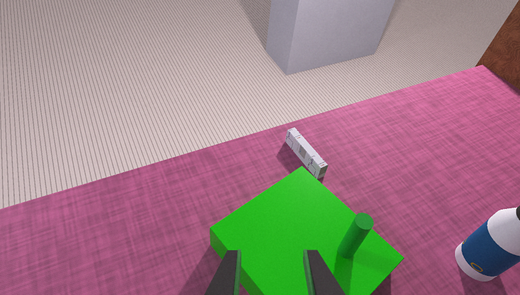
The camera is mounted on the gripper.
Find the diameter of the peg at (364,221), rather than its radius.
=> 0.7 inches
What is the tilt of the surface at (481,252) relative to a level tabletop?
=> 90 deg
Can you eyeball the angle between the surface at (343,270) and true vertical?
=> 90 deg
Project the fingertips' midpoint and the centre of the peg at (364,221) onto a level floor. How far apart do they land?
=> 5.8 inches
